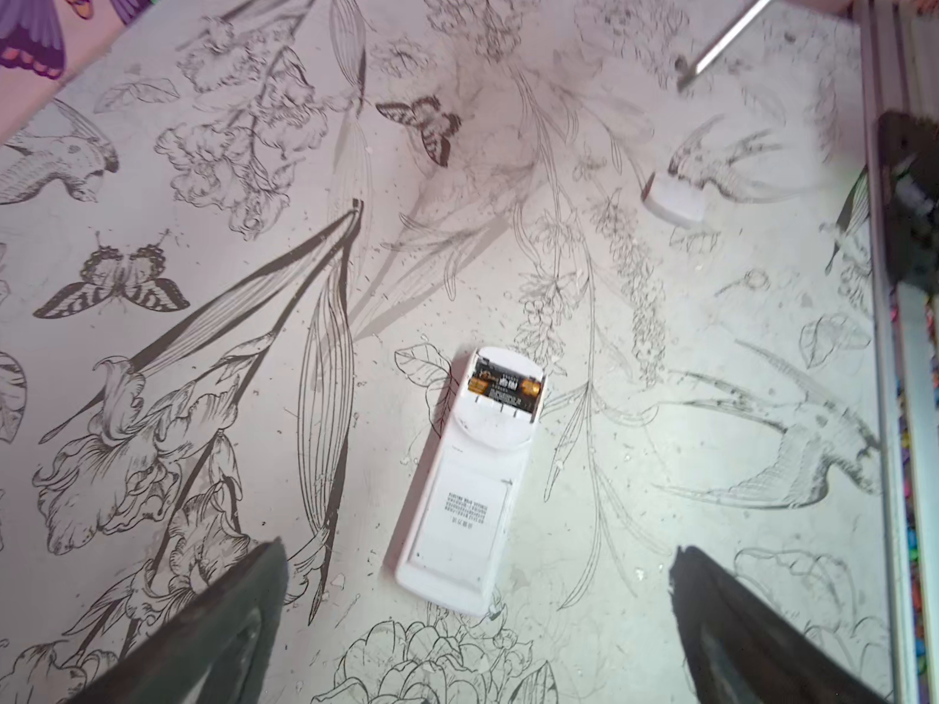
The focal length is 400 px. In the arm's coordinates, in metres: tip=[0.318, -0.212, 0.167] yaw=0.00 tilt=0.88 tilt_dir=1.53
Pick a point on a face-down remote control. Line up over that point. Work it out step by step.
Face-down remote control: at (459, 518)
Going straight down, the gripper lands at: (461, 549)
Gap right in the image ≈ 0.000 m
Gap up in the image ≈ 0.015 m
Image right, in the arm's axes = (cos(yaw), sin(yaw)) = (cos(0.00), sin(0.00)) = (1.000, 0.000)
Image up, in the arm's axes = (-sin(yaw), cos(yaw)) = (0.000, 1.000)
Move = gap right × image right + gap up × image up = 0.000 × (1.000, 0.000) + 0.015 × (0.000, 1.000) = (0.000, 0.015) m
Goal = tip + move = (0.318, -0.212) + (0.000, 0.015) = (0.318, -0.197) m
Length of the move = √(0.000² + 0.015²) = 0.015 m
Lined up before moving (within 0.02 m)? 0.015 < 0.02, so yes
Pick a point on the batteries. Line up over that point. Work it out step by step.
Batteries: at (505, 388)
Going straight down, the gripper lands at: (461, 549)
Gap right in the image ≈ 0.029 m
Gap up in the image ≈ 0.090 m
Image right, in the arm's axes = (cos(yaw), sin(yaw)) = (cos(0.00), sin(0.00)) = (1.000, 0.000)
Image up, in the arm's axes = (-sin(yaw), cos(yaw)) = (0.000, 1.000)
Move = gap right × image right + gap up × image up = 0.029 × (1.000, 0.000) + 0.090 × (0.000, 1.000) = (0.029, 0.090) m
Goal = tip + move = (0.318, -0.212) + (0.029, 0.090) = (0.347, -0.122) m
Length of the move = √(0.029² + 0.090²) = 0.095 m
Lined up before moving (within 0.02 m)? 0.095 ≥ 0.02, so no
